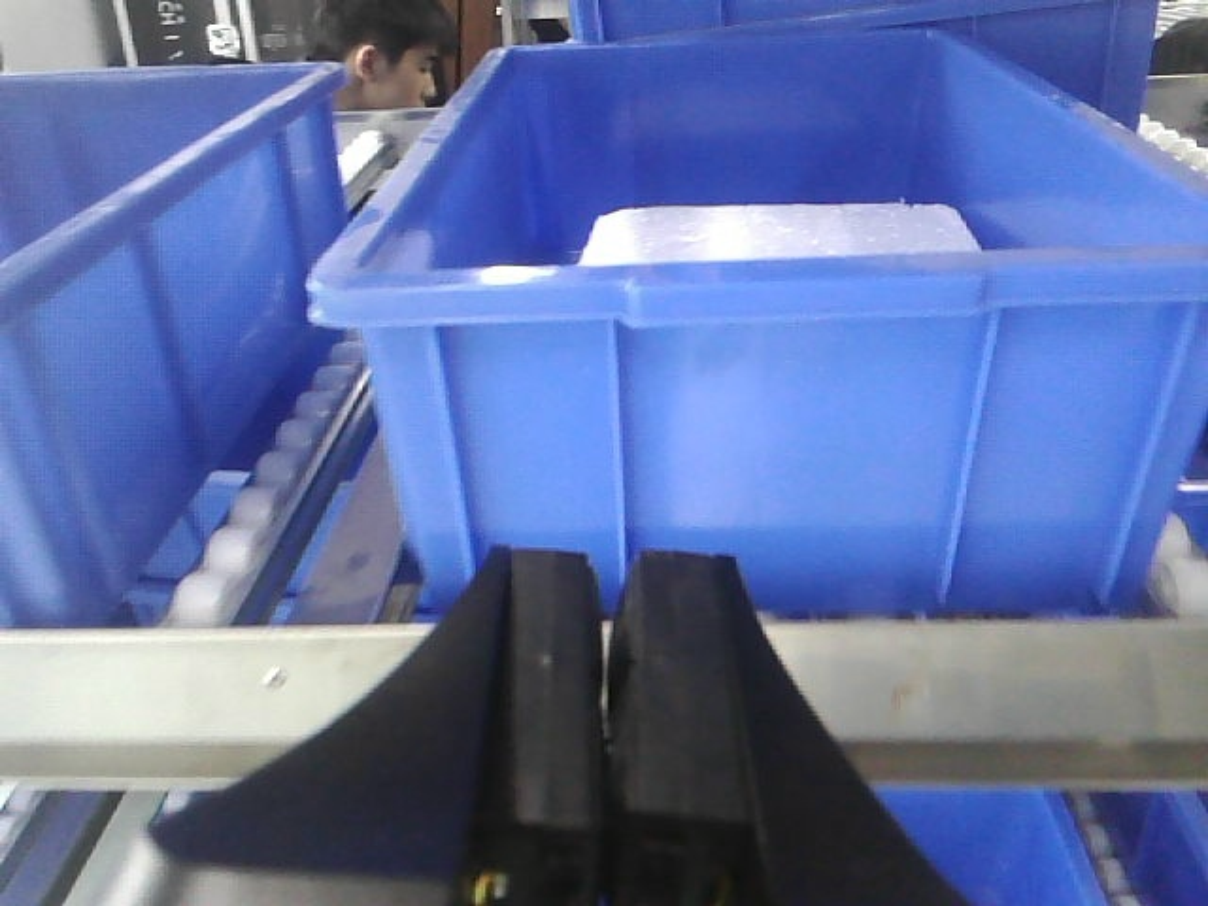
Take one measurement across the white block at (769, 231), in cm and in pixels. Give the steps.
Actual size ≈ 24.1 cm
Edge pixels: (589, 238), (968, 225)
Size in the image = √((968 − 589)² + (238 − 225)²) = 379 px
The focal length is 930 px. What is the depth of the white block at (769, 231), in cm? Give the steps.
Distance from the camera = focal length × actual size ÷ size in the image = 930 × 24.1 ÷ 379 = 59.1 cm
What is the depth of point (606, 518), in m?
0.405
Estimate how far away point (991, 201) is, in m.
0.572
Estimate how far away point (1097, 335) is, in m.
0.350
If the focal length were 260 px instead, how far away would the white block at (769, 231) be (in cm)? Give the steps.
Distance from the camera = focal length × actual size ÷ size in the image = 260 × 24.1 ÷ 379 = 16.5 cm
